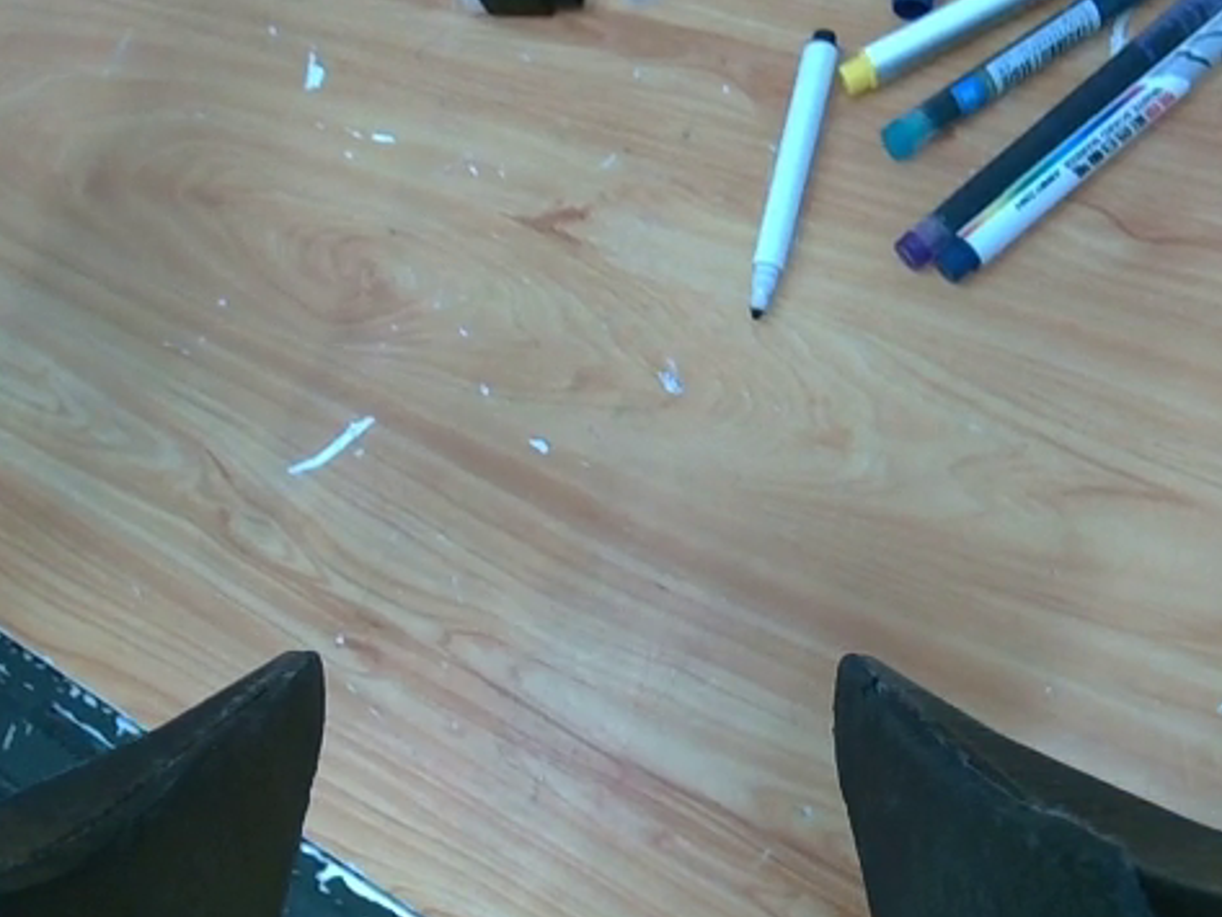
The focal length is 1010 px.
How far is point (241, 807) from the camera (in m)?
0.115
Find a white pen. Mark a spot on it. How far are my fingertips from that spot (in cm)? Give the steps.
Where the fingertips would meet: at (540, 678), depth ≈ 14.9 cm
White pen: at (812, 86), depth ≈ 28.0 cm
Ahead = object depth − fingertip depth = 28.0 − 14.9 = 13.1 cm
Right of the fingertips ≈ 7.0 cm
Down from the fingertips ≈ -14.9 cm
Straight-line distance = √(ahead² + right² + down²) = √(13.1² + 7.0² + (-14.9)²) = 21.0 cm
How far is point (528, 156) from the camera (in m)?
0.315
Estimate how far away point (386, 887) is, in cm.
29.1
